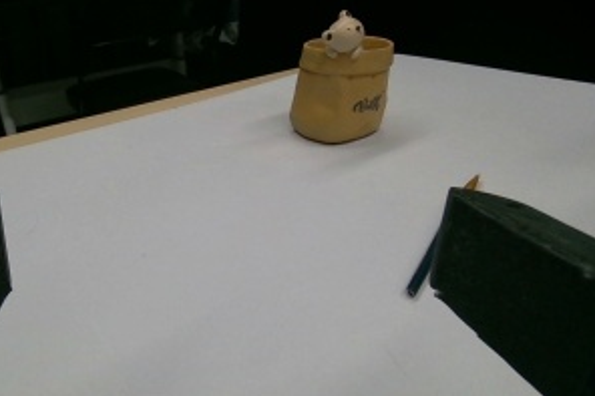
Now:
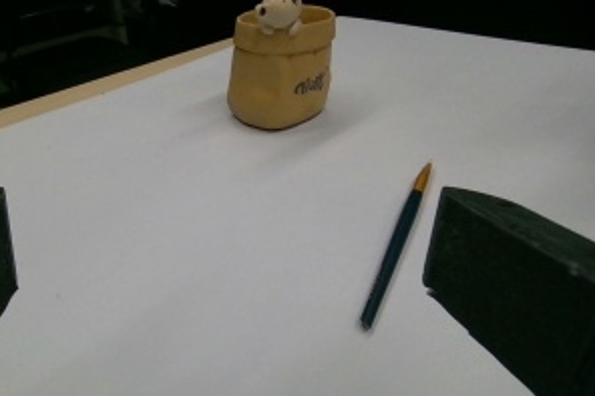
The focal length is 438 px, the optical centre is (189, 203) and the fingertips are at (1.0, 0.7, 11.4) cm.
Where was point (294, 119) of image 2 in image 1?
[351, 135]
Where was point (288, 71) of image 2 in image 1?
[348, 90]
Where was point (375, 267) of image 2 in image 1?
[414, 267]
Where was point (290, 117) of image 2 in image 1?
[347, 133]
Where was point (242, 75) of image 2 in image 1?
[305, 93]
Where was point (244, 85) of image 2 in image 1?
[306, 102]
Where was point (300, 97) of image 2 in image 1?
[357, 115]
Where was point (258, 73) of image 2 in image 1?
[320, 91]
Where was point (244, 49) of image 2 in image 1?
[308, 70]
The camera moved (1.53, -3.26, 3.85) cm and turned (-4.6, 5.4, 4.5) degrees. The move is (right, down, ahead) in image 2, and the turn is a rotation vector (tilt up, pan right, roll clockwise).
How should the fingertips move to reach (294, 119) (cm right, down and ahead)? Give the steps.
Same point in image 1: (351, 135)
Lens distortion: small
Without the rotation = (351, 135) rotated by (4.6, -5.4, -4.5) degrees = (301, 90)
Disparity in y = 90 - 119 = -29 px
Pixels from centre = 90 - 203 = -113 px
Depth = (focal length * move down - pixels from centre * move ahead) / disparity = (438 * (-3.26) - (-113) * 3.85) / (-29) = (-1427.88 - (-435.05)) / (-29) = -992.83 / (-29) = 34.2 cm
Right of the camera = (x - centre x) * depth / focal length = (294 - 189) * 34.2 / 438 = 8.2 cm
Down from the camera = (y - centre y) * depth / focal length = (119 - 203) * 34.2 / 438 = -6.6 cm
Offset = (right, down, depth) - fingertips = (8.2, -6.6, 34.2) - (1.0, 0.7, 11.4) = (7.2, -7.3, 22.8) cm
Between the fingers? no
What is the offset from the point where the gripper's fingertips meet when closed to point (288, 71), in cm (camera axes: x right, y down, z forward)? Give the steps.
Same point in image 1: (348, 90)
Lens distortion: small
Without the rotation = (348, 90) rotated by (4.6, -5.4, -4.5) degrees = (295, 45)
Disparity in y = 45 - 71 = -26 px
Pixels from centre = 45 - 203 = -158 px
Depth = (focal length * move down - pixels from centre * move ahead) / disparity = (438 * (-3.26) - (-158) * 3.85) / (-26) = (-1427.88 - (-608.3)) / (-26) = -819.58 / (-26) = 31.5 cm
Right of the camera = (x - centre x) * depth / focal length = (288 - 189) * 31.5 / 438 = 7.1 cm
Down from the camera = (y - centre y) * depth / focal length = (71 - 203) * 31.5 / 438 = -9.5 cm
Offset = (right, down, depth) - fingertips = (7.1, -9.5, 31.5) - (1.0, 0.7, 11.4) = (6.1, -10.2, 20.1) cm
Between the fingers? no
